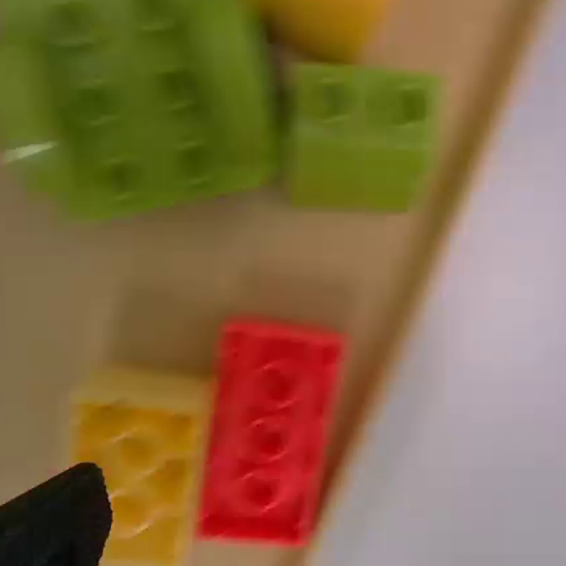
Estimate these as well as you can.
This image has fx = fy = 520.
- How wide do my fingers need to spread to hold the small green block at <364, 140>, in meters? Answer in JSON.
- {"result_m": 0.034}
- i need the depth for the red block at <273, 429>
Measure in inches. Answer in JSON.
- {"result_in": 5.9}
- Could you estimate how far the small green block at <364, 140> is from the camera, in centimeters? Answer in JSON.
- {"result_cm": 12.0}
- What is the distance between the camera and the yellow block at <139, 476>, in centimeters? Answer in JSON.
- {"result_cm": 13.4}
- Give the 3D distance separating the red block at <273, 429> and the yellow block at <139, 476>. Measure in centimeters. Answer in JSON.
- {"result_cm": 3.7}
